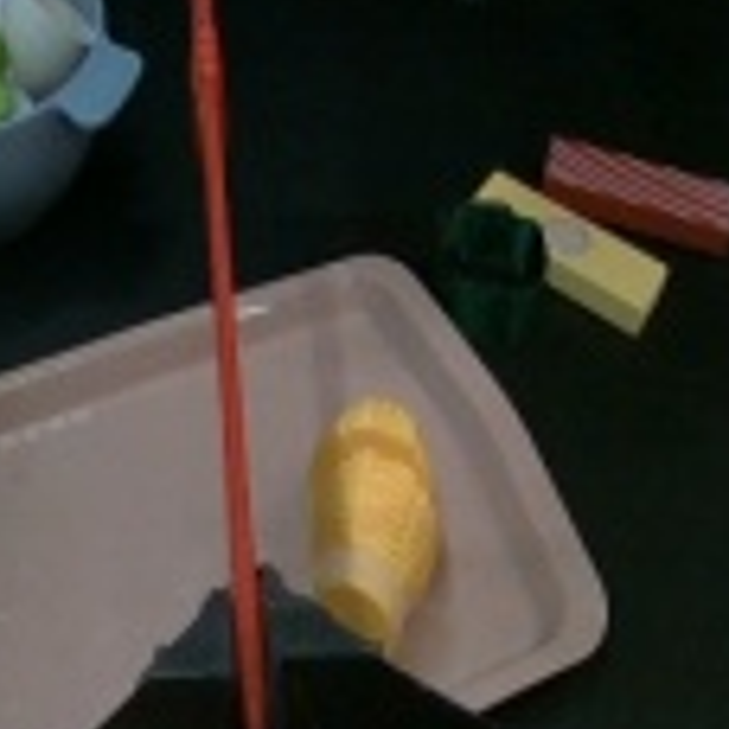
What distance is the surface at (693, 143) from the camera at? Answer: Depth: 42.9 cm.
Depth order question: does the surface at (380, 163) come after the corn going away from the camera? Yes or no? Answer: yes
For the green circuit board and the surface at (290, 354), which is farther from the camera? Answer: No green circuit board in view, so I can't say.
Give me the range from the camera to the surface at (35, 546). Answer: 28.5 cm from the camera.
